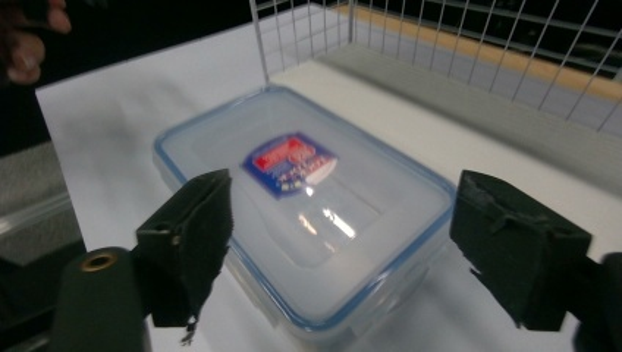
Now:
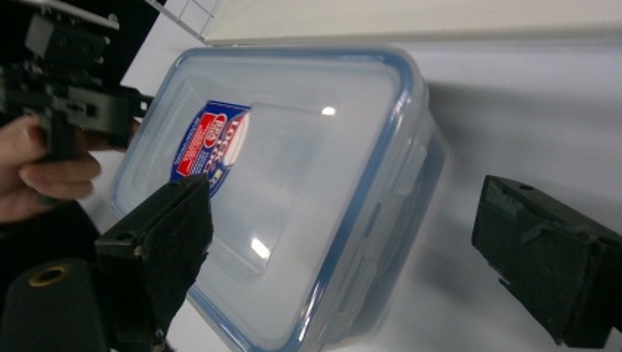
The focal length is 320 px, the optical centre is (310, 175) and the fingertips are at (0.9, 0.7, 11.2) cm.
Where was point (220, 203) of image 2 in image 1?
[294, 205]
